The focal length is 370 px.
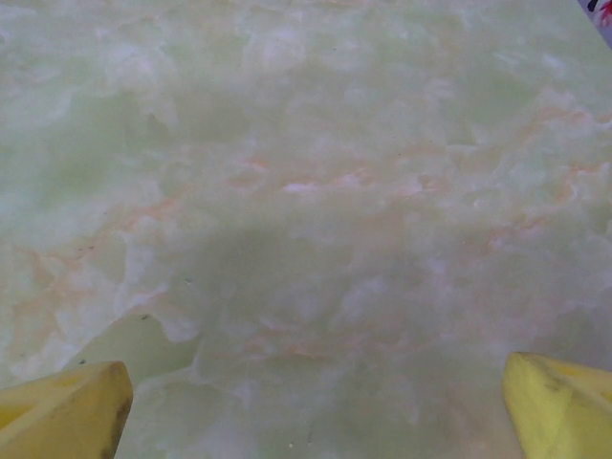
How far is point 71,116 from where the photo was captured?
17.1 cm

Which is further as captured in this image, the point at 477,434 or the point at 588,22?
the point at 588,22

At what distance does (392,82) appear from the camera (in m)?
0.199

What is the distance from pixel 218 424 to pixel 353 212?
99 millimetres

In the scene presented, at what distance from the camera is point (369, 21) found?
8.49 inches

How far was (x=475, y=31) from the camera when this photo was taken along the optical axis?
0.728 ft

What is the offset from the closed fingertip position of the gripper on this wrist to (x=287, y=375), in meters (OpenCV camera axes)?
(-0.010, 0.017, 0.045)

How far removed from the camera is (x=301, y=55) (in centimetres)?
20.0

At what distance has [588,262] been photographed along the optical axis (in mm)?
169

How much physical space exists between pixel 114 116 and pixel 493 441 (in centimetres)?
21.0

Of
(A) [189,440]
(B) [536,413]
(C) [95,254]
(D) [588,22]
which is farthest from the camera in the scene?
(D) [588,22]

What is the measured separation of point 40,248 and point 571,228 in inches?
9.19

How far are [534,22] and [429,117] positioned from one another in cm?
11.3

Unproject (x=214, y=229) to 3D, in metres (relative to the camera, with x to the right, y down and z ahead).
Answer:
(-0.040, 0.000, 0.157)

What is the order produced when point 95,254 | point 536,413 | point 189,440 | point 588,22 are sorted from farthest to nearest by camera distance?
1. point 588,22
2. point 95,254
3. point 189,440
4. point 536,413

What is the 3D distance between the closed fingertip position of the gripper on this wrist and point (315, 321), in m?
0.054

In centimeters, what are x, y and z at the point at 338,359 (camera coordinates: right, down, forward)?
(1.2, 4.9, 14.2)

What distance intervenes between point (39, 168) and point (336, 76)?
0.482ft

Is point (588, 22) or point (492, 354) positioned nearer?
point (492, 354)

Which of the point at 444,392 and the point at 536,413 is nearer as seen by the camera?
the point at 536,413

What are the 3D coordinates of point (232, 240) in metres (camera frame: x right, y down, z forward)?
(-0.032, 0.004, 0.156)

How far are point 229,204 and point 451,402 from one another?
0.119m

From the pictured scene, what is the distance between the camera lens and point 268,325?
144 millimetres

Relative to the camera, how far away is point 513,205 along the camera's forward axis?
17.7cm

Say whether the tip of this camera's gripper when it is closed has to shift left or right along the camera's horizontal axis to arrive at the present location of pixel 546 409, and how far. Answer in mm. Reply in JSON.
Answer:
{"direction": "right", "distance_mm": 49}

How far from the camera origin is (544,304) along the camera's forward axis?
0.521ft

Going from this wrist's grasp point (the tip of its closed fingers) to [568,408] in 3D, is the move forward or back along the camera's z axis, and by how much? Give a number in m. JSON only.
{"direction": "back", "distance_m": 0.022}
